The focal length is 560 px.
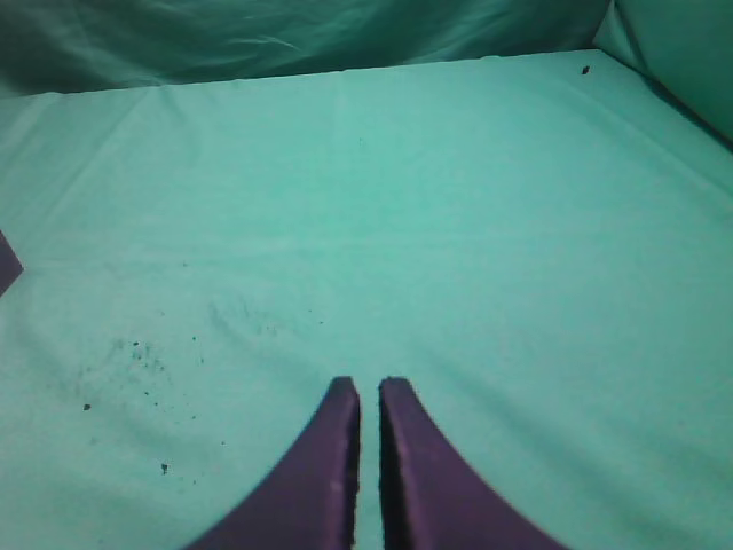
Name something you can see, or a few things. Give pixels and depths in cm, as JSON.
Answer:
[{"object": "cube", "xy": [6, 264], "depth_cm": 38.6}]

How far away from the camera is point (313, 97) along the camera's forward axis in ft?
2.004

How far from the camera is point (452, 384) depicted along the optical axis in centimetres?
28.6

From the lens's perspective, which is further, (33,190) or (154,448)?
(33,190)

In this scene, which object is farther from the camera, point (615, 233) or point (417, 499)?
point (615, 233)

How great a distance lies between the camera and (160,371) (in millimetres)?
311

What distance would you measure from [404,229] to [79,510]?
24.9 centimetres

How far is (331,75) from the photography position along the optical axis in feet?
2.179

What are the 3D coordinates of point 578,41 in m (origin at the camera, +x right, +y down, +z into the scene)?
(0.247, -0.250, 0.666)

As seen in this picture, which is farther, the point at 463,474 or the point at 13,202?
the point at 13,202

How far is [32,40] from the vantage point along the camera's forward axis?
0.692 meters

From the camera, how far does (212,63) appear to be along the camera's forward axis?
0.701 meters

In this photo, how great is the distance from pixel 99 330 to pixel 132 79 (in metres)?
0.481

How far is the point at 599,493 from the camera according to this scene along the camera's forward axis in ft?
0.772

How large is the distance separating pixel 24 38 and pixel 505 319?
69.0 centimetres

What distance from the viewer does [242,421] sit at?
11.00 inches

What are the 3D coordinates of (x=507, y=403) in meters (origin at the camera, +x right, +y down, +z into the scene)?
(0.067, 0.073, 0.274)

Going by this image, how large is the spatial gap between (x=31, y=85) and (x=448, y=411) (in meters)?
0.717
